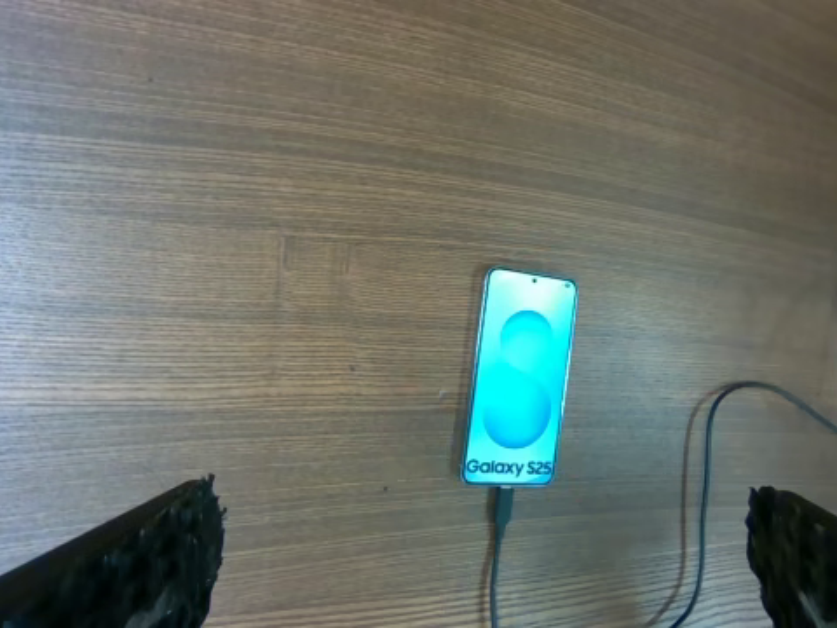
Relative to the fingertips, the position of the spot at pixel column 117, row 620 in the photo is lower.
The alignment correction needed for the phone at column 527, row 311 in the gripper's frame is 2.1 cm to the right and 9.6 cm down.
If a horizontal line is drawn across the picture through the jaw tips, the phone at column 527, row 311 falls above it.
